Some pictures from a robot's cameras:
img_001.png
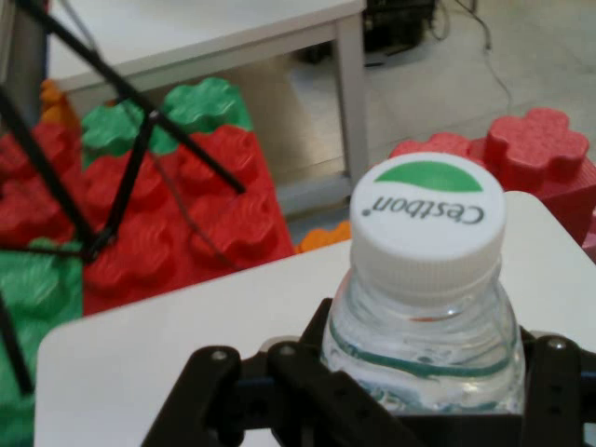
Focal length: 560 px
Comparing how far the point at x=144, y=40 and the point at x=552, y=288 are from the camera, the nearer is the point at x=552, y=288.
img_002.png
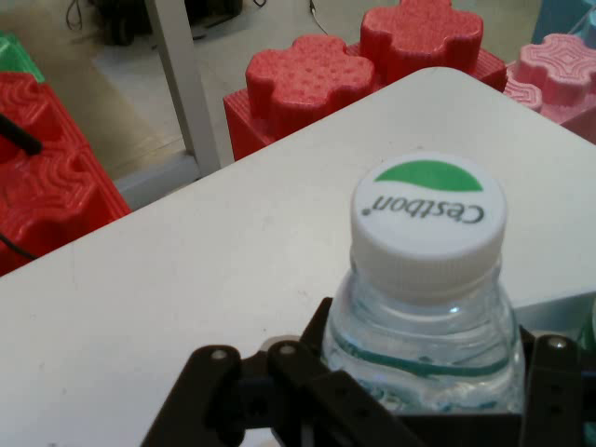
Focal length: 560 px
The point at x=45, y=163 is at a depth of 20.9 inches.
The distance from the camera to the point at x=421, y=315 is 5.4 inches.
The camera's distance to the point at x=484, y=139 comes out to 16.9 inches.
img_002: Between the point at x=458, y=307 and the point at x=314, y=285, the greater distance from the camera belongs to the point at x=314, y=285.
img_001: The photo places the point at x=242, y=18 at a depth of 42.6 inches.
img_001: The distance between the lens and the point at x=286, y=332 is 23.3 inches.
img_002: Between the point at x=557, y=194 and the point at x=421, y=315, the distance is 11.5 inches.
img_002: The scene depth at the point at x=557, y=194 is 15.2 inches.
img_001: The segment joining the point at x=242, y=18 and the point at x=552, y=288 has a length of 30.3 inches.
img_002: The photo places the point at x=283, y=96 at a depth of 22.2 inches.
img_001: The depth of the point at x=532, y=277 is 23.6 inches.
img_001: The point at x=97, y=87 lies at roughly 41.6 inches from the camera.
